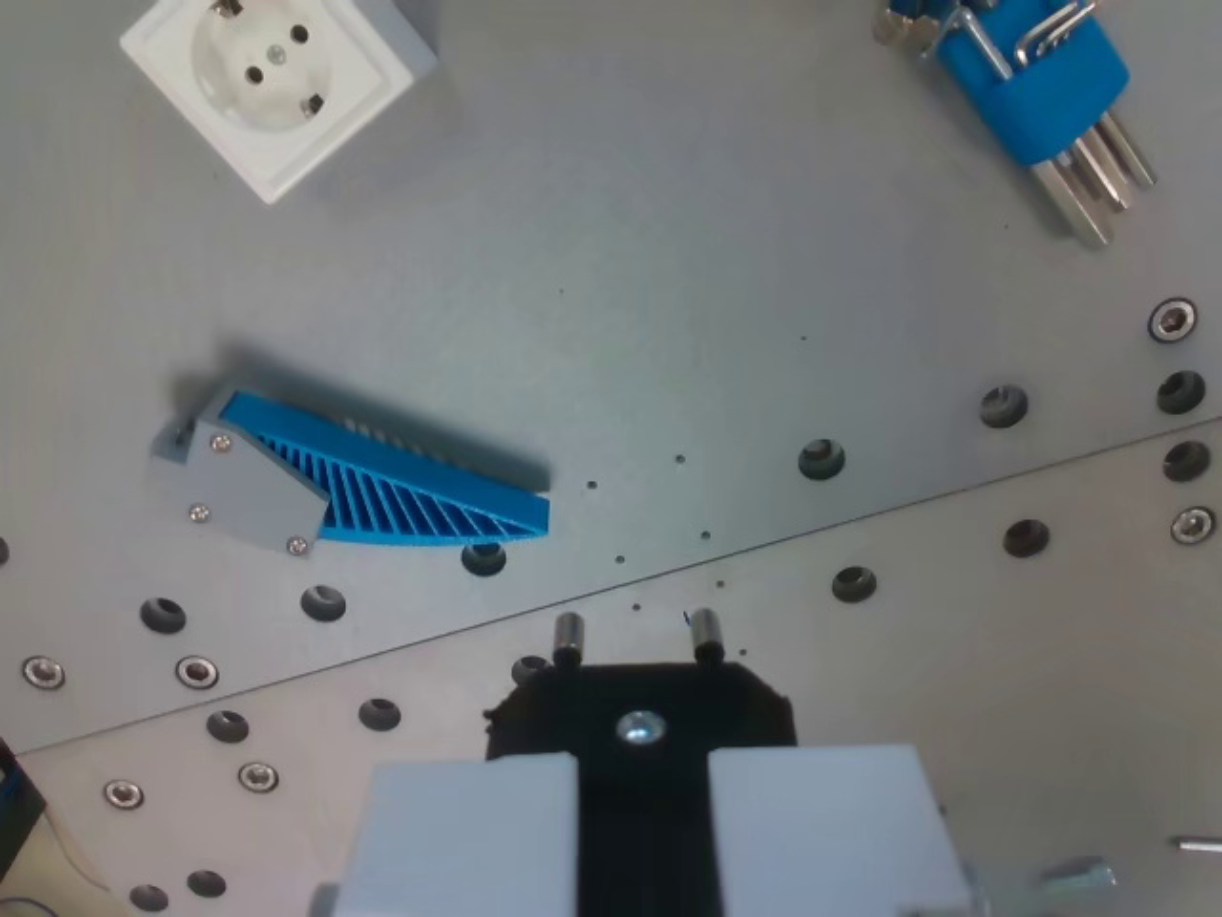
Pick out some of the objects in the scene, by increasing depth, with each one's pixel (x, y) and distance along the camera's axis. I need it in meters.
- white power socket: [275, 86], 0.353 m
- blue hex key set: [1045, 77], 0.368 m
- blue finned gripper finger: [1047, 106], 0.371 m
- metal screw: [1173, 319], 0.432 m
- metal screw: [1190, 528], 0.474 m
- metal screw: [42, 673], 0.489 m
- metal screw: [197, 673], 0.492 m
- metal screw: [258, 778], 0.519 m
- metal screw: [121, 793], 0.520 m

